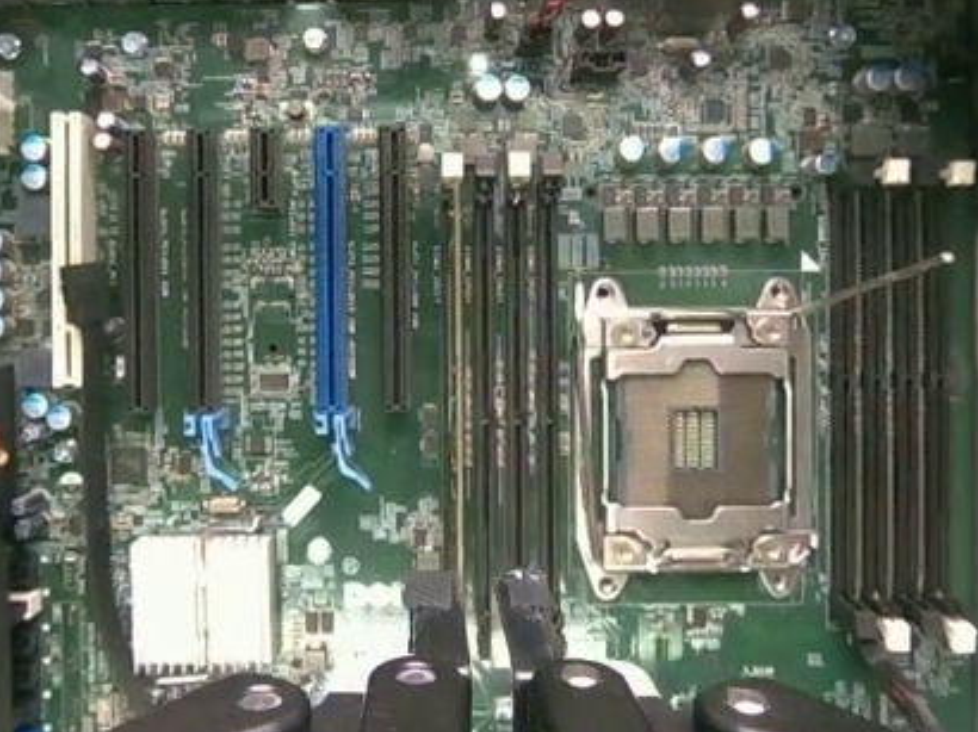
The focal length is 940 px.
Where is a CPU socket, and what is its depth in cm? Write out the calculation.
Pixel: (692, 396)
Endpoints: (694, 308), (694, 571)
Apparent size = 571 - 308 = 263 px
Real size ≈ 8.4 cm
Distance = focal length * real size / apparent size = 940 * 8.4 / 263 = 30.0 cm
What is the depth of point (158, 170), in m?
0.305
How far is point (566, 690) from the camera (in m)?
0.105
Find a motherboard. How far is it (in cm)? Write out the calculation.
Pixel: (492, 289)
Endpoints: (20, 443), (968, 354)
Apparent size = sqrt((968 - 20)^2 + (443 - 354)^2) = 952 px
Real size ≈ 30.5 cm
Distance = focal length * real size / apparent size = 940 * 30.5 / 952 = 30.1 cm
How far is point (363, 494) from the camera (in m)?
0.304
